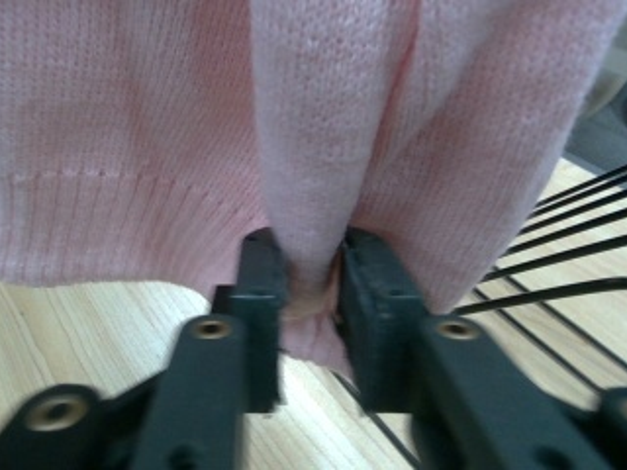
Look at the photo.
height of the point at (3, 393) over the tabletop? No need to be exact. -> It's 0mm up.
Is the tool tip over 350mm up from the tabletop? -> No.
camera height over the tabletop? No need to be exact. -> The camera is at 259mm.
